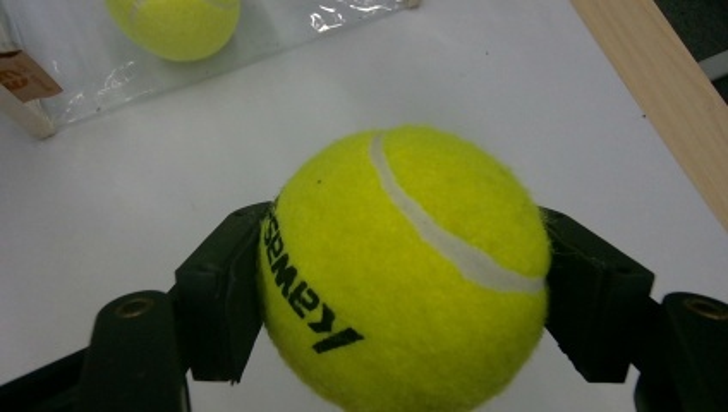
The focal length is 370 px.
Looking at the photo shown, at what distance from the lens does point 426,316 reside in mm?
61

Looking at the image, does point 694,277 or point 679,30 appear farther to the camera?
point 679,30

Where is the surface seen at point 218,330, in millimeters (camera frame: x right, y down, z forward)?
(-26, 23, 68)

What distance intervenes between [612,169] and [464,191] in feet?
0.765

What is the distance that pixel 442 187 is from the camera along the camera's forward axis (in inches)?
2.67

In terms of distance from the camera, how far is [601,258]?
0.071 meters

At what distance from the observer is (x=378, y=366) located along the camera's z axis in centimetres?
6.3

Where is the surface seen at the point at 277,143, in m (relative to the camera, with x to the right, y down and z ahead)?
(-0.051, -0.037, 0.223)

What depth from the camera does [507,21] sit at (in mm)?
266

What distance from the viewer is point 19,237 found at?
194mm

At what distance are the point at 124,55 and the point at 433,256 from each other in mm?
246

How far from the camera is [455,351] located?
0.201 ft

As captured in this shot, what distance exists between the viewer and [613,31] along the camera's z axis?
30.2 cm

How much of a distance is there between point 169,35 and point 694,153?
36.8 cm

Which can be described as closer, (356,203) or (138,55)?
(356,203)

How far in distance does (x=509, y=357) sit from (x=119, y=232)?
208 millimetres

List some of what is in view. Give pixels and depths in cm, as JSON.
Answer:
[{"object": "yellow tennis ball", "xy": [407, 265], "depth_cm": 6.3}]

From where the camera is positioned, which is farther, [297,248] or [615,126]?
[615,126]
